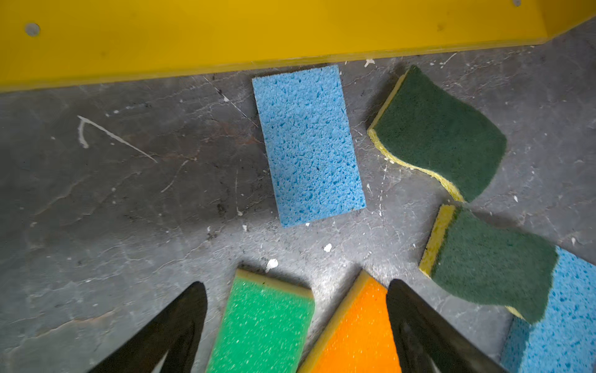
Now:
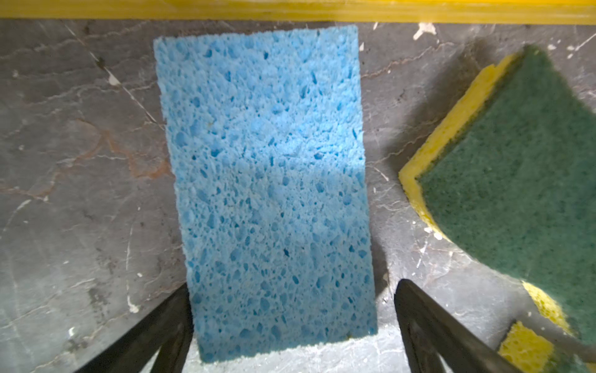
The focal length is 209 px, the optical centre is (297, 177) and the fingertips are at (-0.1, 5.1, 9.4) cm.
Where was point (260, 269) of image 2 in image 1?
[306, 177]
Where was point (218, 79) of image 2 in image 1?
[280, 93]
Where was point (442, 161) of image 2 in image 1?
[382, 117]
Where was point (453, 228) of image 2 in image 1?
[392, 147]
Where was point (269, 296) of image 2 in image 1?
[312, 190]
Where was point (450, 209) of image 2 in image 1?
[389, 138]
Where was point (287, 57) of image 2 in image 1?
[309, 80]
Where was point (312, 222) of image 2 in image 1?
[328, 152]
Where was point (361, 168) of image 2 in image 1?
[347, 126]
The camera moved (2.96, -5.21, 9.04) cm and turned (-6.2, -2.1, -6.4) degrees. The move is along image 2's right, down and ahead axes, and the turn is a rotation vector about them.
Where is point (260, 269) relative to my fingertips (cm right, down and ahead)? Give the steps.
Same point in image 1: (306, 177)
Lens distortion: small
Without the rotation = (306, 177) rotated by (6.2, 2.1, 6.4) degrees = (315, 156)
Parallax in y = 156 - 269 = -113 px
Pixels from centre = 156 - 177 = -21 px
Depth = (focal length * move down - pixels from centre * move ahead) / parallax = (209 * (-5.21) - (-21) * 9.04) / (-113) = (-1088.89 - (-189.84)) / (-113) = -899.05 / (-113) = 8.0 cm
Right of the camera ~ -1.4 cm
Down from the camera ~ 3.3 cm
Offset = (right, down, depth) - fingertips = (-1.4, 3.3, 8.0) - (-0.1, 5.1, 9.4) = (-1.3, -1.8, -1.4) cm
Between the fingers? no
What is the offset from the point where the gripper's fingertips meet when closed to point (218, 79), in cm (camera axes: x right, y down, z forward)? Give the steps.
Same point in image 1: (280, 93)
Lens distortion: small
Without the rotation = (280, 93) rotated by (6.2, 2.1, 6.4) degrees = (298, 65)
Parallax in x = 298 - 218 = 80 px
Pixels from centre = 298 - 297 = 1 px
Depth = (focal length * move right - pixels from centre * move ahead) / parallax = (209 * 2.96 - 1 * 9.04) / 80 = (618.64 - 9.04) / 80 = 609.6 / 80 = 7.6 cm
Right of the camera ~ -2.9 cm
Down from the camera ~ -3.3 cm
Offset = (right, down, depth) - fingertips = (-2.9, -3.3, 7.6) - (-0.1, 5.1, 9.4) = (-2.8, -8.4, -1.8) cm
Between the fingers? no
